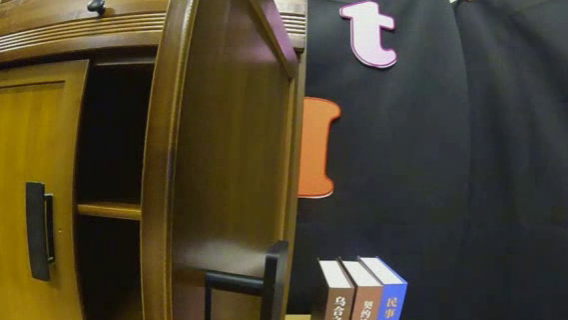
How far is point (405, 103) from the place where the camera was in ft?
2.979

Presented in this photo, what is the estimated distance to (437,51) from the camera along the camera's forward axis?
3.090 ft

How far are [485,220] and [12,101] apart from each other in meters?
1.133

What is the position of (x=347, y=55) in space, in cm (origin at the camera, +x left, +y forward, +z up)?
(-19.8, 91.4, 36.0)

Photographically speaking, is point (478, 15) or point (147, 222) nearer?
point (147, 222)

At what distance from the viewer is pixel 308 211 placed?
2.796ft

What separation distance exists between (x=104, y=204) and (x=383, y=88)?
818 mm

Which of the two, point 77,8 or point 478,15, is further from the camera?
point 478,15

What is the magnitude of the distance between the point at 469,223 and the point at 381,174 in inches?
13.43

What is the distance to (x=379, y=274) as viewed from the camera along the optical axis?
46.7 centimetres

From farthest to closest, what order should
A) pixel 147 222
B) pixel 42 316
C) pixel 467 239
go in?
pixel 467 239, pixel 42 316, pixel 147 222

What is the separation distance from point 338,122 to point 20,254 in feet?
2.680

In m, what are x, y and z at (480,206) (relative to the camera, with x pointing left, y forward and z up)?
(-0.598, 0.826, -0.140)

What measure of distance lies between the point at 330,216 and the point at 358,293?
447 millimetres

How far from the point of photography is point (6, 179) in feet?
1.087

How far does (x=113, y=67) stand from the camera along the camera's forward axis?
0.377m

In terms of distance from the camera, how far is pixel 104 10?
351 millimetres

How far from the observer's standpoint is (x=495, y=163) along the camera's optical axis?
0.804 meters

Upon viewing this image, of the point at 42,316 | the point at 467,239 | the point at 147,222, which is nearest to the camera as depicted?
the point at 147,222

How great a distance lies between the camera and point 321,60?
901 millimetres

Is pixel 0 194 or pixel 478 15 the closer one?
pixel 0 194

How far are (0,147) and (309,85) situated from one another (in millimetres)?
766

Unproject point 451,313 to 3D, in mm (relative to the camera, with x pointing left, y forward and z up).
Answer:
(-544, 794, -519)
